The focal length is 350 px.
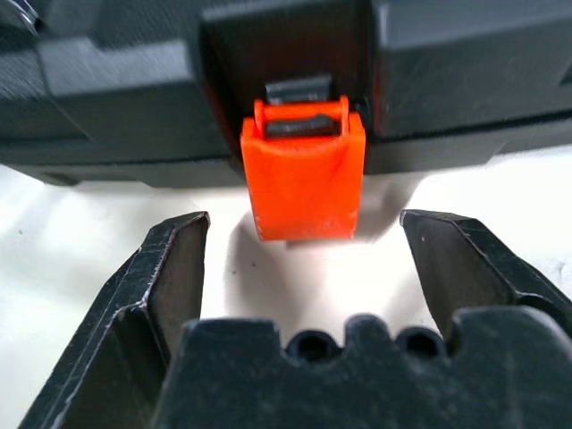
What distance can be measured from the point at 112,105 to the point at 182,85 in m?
0.018

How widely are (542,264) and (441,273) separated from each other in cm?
3.5

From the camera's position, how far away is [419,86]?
0.068 m

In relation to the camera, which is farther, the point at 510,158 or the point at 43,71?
the point at 510,158

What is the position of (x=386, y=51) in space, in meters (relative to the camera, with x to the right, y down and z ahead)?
(0.018, -0.028, 0.061)

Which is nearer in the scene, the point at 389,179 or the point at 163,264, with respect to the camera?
the point at 163,264

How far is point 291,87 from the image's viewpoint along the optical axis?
7.9 cm

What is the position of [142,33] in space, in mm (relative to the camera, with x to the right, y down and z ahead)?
(-27, -35, 69)

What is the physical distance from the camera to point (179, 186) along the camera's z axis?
0.386ft

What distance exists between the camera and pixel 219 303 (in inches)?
4.27

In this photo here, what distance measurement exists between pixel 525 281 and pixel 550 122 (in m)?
0.038

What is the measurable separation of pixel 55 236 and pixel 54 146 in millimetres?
51

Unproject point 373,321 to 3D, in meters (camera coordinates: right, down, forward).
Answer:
(0.015, 0.017, 0.056)

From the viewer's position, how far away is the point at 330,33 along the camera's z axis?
0.067 m

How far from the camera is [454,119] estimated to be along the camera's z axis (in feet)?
0.249

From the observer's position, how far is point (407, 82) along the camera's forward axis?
0.067 m

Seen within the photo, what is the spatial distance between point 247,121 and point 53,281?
0.092m

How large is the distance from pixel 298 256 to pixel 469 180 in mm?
58

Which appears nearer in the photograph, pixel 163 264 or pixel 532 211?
pixel 163 264

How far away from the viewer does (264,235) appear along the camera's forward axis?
9.2 cm

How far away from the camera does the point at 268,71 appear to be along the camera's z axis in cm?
7.6
